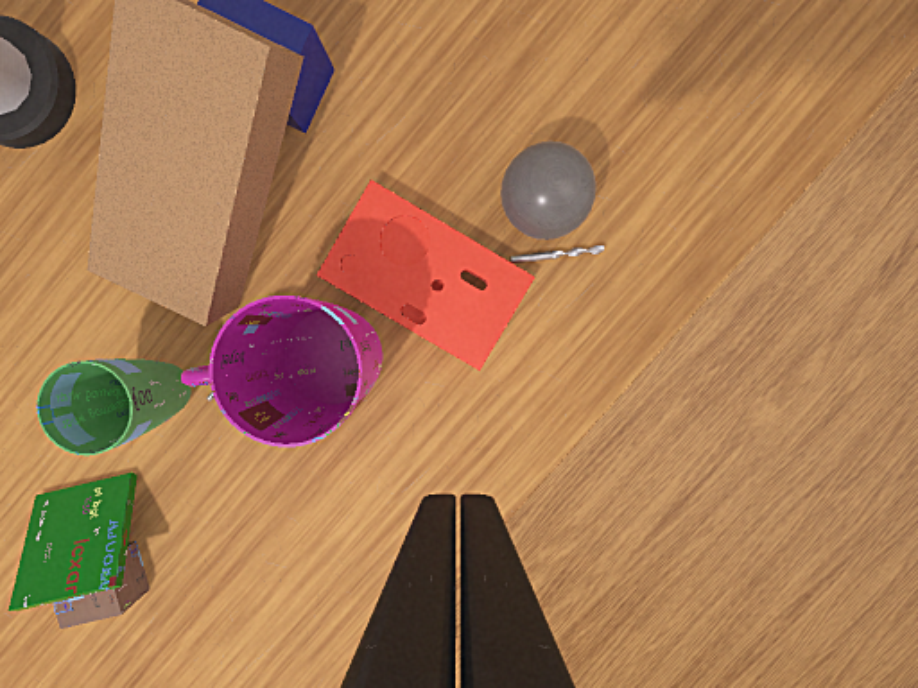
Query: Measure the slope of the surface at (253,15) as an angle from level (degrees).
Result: About 0 degrees.
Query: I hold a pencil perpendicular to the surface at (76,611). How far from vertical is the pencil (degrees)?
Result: About 0 degrees.
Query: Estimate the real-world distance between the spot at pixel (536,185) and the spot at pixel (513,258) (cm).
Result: About 7.1 cm.
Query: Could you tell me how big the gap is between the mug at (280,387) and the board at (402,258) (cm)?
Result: About 1.0 cm.
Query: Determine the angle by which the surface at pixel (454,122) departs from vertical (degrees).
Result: About 90 degrees.
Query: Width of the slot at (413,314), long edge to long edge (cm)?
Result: About 1.0 cm.
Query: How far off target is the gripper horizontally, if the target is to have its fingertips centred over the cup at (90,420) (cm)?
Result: About 23.2 cm.
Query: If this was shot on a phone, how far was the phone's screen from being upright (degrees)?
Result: About 87 degrees.
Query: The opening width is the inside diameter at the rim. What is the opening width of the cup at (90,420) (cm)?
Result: About 5.7 cm.
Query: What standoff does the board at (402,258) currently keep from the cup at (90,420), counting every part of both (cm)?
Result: About 12.8 cm.
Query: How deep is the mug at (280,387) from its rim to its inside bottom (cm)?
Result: About 10.6 cm.
